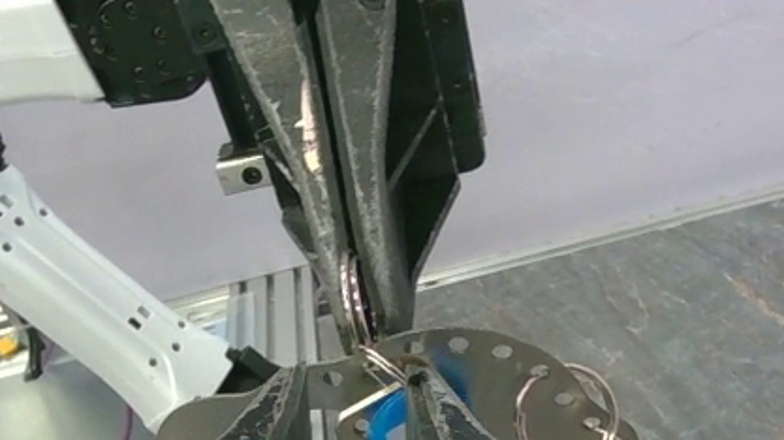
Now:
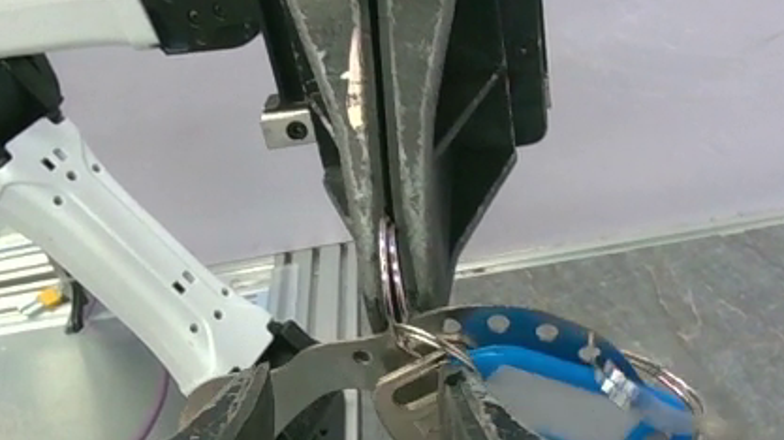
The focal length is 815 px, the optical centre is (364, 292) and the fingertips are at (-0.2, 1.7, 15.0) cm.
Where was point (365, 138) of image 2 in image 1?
[323, 179]
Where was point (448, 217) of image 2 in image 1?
[404, 245]
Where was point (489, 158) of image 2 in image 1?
[436, 187]
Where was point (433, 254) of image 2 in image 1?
[395, 281]
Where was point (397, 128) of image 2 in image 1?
[352, 168]
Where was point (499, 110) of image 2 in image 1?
[440, 141]
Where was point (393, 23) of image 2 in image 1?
[339, 72]
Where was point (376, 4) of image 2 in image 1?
[322, 56]
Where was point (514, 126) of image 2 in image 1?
[455, 155]
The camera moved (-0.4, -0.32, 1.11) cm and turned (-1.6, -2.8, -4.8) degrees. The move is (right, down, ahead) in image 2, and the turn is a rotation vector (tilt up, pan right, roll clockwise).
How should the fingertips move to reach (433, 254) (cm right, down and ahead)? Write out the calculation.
Match in image 1: (395, 281)
Lens distortion: small
Corrected for the turn = (395, 281) rotated by (1.6, 2.8, 4.8) degrees = (437, 262)
Shift in y = 262 - 254 = 8 px, too small to triangulate
Depth by eye ~ 15.9 cm
Right of the camera = (x - centre x) * depth / focal length = (433 - 364) * 15.9 / 815 = 1.3 cm
Down from the camera = (y - centre y) * depth / focal length = (254 - 292) * 15.9 / 815 = -0.7 cm
From the fingertips = (right, down, depth) - fingertips = (1.3, -0.7, 15.9) - (-0.2, 1.7, 15.0) = (1.5, -2.4, 0.9) cm
Between the fingers? no
